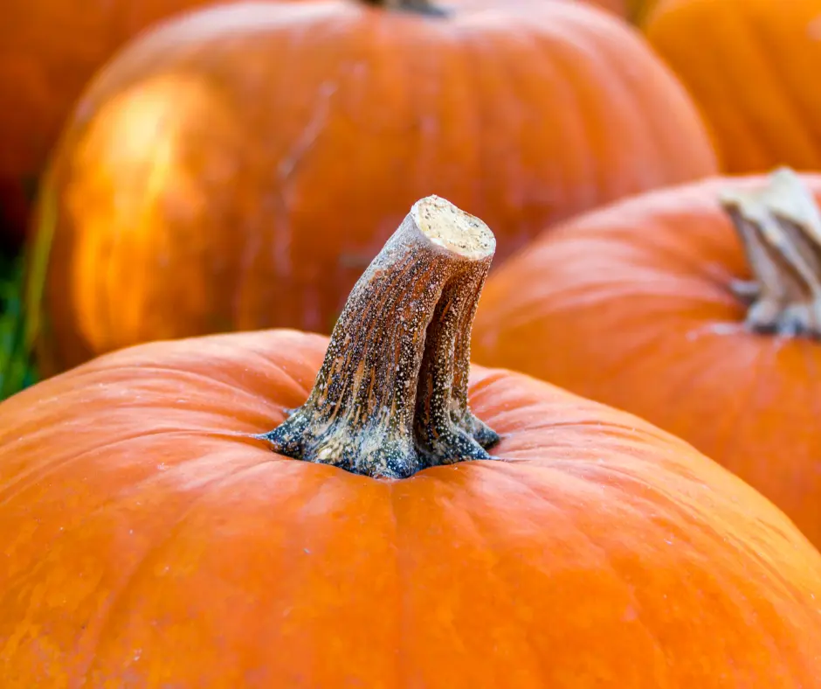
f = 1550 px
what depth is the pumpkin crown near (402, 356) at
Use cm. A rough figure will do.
52 cm
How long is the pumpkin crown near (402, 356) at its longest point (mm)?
95 mm
